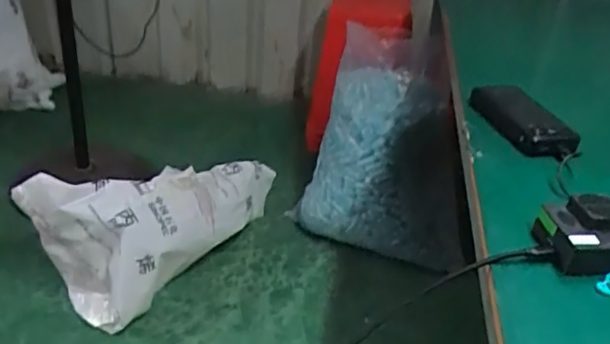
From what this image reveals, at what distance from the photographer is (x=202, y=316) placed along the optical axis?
1.351 meters

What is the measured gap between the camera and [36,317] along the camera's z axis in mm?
1301

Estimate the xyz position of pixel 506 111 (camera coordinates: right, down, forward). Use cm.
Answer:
(24.9, -7.5, 71.7)

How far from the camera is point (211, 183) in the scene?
1.399 metres

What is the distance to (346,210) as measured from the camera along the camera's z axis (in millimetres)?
1431

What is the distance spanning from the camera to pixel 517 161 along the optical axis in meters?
0.710

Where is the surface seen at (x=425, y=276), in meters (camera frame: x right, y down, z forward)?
(0.300, 0.260, 1.439)

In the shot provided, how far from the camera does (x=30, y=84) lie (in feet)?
6.699

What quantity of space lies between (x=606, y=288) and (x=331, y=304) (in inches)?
36.37

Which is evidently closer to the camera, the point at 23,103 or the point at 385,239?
the point at 385,239

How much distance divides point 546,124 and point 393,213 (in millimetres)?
752

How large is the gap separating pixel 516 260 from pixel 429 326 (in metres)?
0.865

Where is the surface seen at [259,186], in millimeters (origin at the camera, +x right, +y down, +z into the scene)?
(-125, 39, 1594)

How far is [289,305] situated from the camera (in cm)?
141.0

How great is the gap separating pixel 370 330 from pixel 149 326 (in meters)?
0.504

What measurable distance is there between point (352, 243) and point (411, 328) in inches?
11.61

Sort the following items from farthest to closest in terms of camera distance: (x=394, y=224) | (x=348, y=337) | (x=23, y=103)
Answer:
1. (x=23, y=103)
2. (x=394, y=224)
3. (x=348, y=337)

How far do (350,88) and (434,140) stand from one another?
0.241m

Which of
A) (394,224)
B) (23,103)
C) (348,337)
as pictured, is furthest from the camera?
(23,103)

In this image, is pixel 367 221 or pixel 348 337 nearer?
pixel 348 337

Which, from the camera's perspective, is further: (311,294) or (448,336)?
(311,294)

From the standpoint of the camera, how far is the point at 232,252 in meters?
1.511

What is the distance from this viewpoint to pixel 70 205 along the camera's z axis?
124.8 cm
